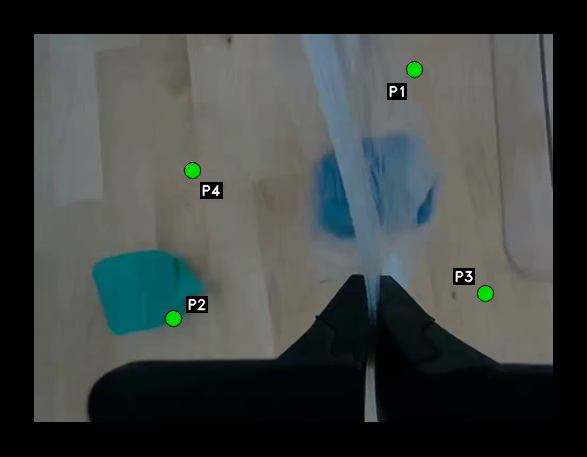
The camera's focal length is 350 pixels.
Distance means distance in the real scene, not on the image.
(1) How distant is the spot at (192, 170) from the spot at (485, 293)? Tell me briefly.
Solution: About 26.0 cm, straight-line.
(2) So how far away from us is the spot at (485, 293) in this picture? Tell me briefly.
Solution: It's 26.0 cm away.
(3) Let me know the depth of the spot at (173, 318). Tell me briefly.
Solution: That's 26.1 cm.
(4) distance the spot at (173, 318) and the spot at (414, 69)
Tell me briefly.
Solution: About 27.8 cm, straight-line.
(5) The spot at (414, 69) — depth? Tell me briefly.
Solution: Around 29.1 cm.
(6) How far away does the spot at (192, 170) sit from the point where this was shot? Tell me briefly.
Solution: Maybe 30.9 cm.
